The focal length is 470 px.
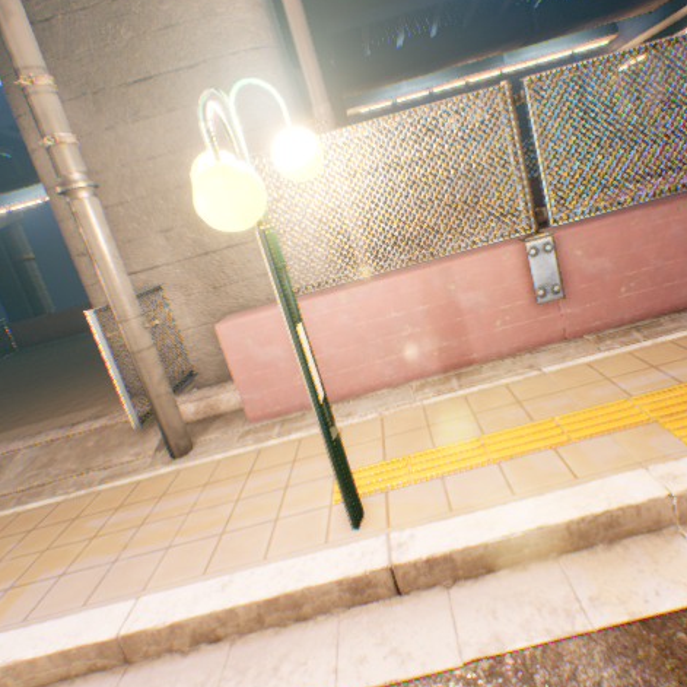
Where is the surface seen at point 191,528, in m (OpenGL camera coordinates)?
(-0.95, -1.17, -3.20)

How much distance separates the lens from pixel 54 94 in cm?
358

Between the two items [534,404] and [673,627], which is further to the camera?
[534,404]

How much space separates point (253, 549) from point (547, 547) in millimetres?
1586

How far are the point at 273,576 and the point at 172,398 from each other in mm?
2154

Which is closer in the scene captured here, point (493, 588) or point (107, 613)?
point (493, 588)

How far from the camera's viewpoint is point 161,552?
3061 millimetres

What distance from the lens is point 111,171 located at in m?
5.38

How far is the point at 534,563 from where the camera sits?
2.27 metres

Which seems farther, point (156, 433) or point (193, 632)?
point (156, 433)

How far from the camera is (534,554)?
7.44 feet

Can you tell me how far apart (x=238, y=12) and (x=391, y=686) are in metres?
5.83

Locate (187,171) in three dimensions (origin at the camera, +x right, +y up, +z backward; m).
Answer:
(-1.74, 1.97, -5.32)

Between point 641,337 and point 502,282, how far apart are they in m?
1.23

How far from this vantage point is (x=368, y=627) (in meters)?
2.28

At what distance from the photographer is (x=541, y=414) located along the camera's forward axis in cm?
313

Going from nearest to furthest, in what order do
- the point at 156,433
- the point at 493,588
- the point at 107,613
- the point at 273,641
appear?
the point at 493,588
the point at 273,641
the point at 107,613
the point at 156,433

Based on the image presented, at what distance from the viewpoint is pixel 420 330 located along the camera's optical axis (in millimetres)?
4146

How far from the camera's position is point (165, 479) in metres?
4.03

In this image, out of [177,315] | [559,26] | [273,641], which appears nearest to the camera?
[273,641]

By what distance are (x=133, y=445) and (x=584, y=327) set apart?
431 centimetres

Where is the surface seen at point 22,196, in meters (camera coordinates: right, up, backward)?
(-20.54, 9.71, -31.55)

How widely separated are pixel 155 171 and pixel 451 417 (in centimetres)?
427
